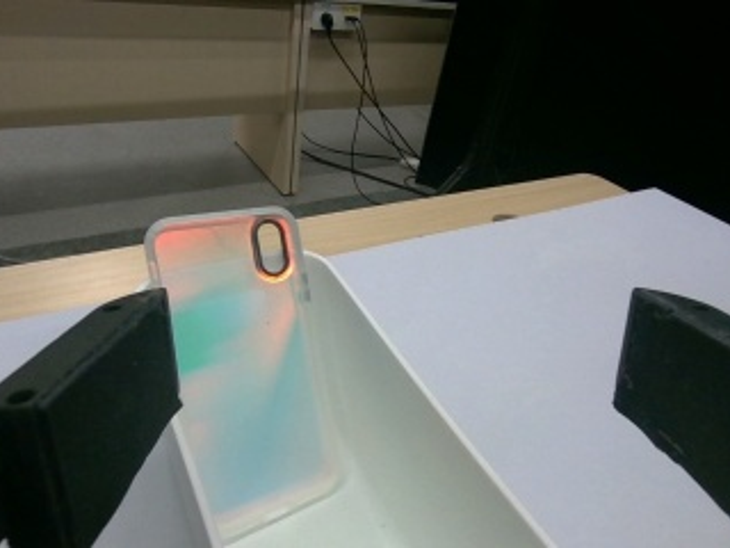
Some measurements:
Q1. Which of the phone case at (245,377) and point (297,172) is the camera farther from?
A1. Point (297,172).

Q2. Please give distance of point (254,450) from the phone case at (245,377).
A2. 37 millimeters.

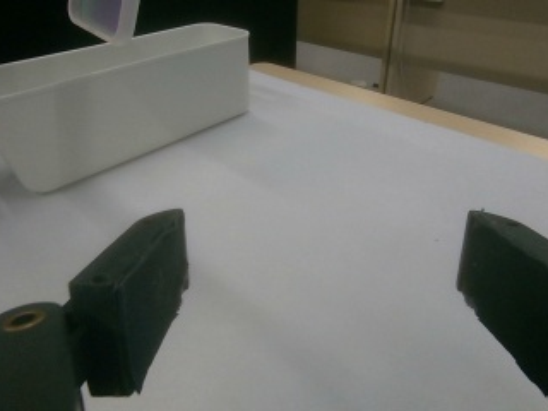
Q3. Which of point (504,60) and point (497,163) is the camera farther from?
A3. Point (504,60).

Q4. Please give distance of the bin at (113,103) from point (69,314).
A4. 322 millimeters.

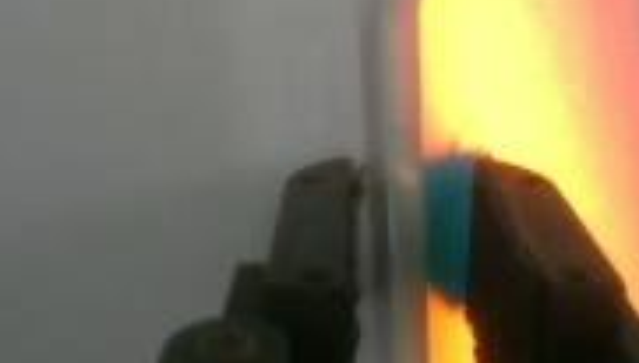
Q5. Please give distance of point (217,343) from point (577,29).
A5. 74 millimeters.

